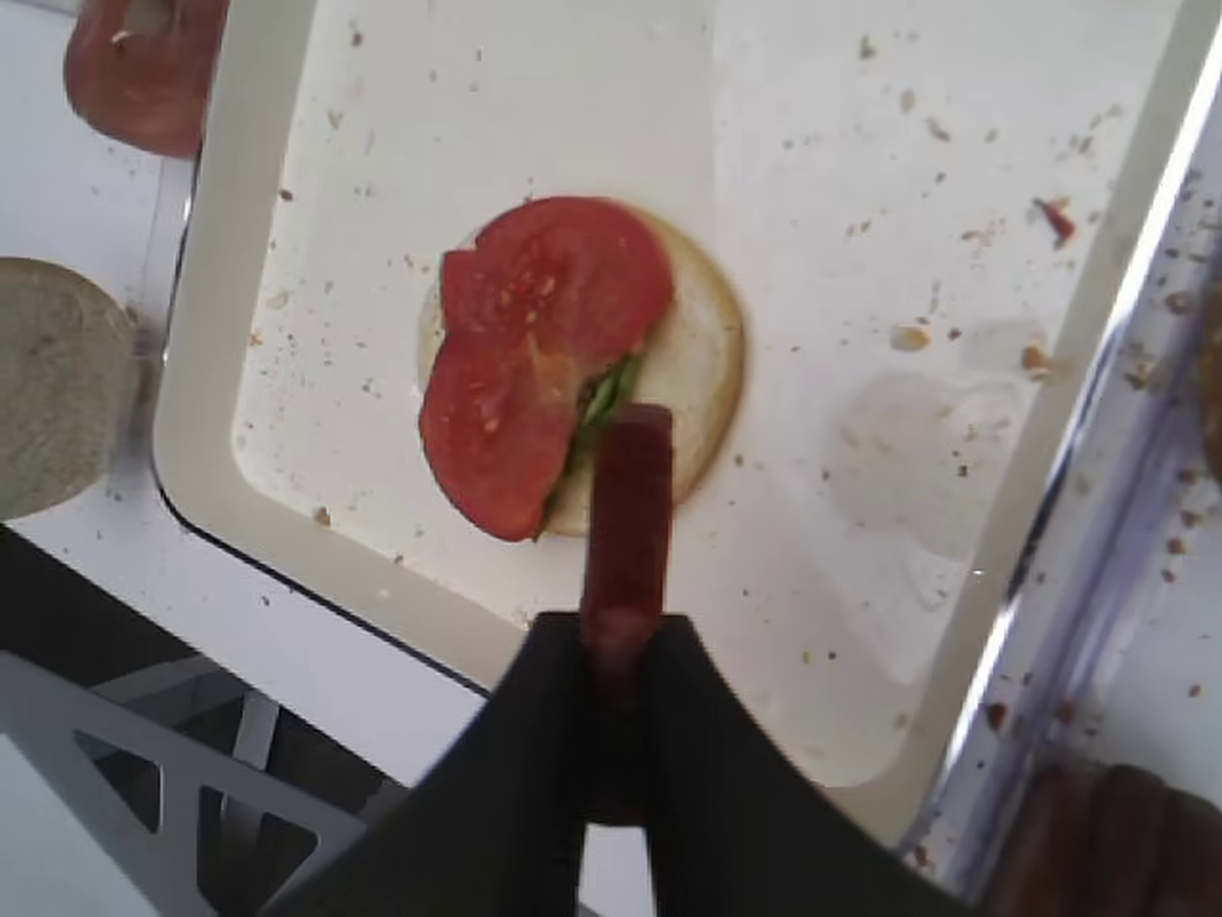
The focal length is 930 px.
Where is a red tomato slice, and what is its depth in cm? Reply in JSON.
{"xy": [562, 287], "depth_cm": 23.0}
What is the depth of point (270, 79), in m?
0.286
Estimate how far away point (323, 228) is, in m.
0.292
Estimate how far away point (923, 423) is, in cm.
21.8
